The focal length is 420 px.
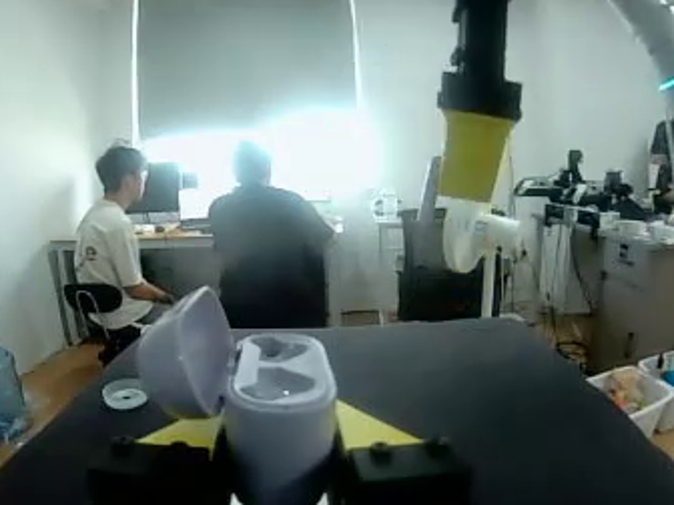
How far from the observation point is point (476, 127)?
9.7 cm

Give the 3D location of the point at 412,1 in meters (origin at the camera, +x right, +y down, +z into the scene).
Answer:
(0.581, -1.742, 2.552)

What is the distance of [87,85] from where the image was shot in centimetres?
238.9

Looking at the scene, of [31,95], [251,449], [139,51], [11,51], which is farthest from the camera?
[139,51]

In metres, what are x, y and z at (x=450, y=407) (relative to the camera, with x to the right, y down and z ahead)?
(0.135, 0.178, 0.455)

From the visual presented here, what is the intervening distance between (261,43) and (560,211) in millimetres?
2147

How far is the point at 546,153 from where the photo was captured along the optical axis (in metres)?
2.704

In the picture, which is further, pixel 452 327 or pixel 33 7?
pixel 33 7

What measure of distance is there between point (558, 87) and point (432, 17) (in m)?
1.040

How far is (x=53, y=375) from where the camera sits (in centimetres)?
182.3

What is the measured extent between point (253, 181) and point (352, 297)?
4.249 ft

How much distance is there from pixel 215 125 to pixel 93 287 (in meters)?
1.536

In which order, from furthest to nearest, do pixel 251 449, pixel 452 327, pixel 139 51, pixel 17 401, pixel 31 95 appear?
pixel 139 51 → pixel 31 95 → pixel 17 401 → pixel 452 327 → pixel 251 449

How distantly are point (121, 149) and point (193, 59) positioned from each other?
1.307m

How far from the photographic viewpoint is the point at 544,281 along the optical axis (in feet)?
7.866

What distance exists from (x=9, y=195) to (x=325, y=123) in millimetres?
1990

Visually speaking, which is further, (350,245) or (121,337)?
(350,245)

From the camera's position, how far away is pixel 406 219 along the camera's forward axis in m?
1.776

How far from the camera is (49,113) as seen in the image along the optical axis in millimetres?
2024

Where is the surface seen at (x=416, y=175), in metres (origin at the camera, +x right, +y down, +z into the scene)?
(0.537, -0.511, 2.767)

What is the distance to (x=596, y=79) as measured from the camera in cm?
255.6

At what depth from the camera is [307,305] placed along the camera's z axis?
6.162 ft

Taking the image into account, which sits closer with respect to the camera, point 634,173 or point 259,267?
point 259,267
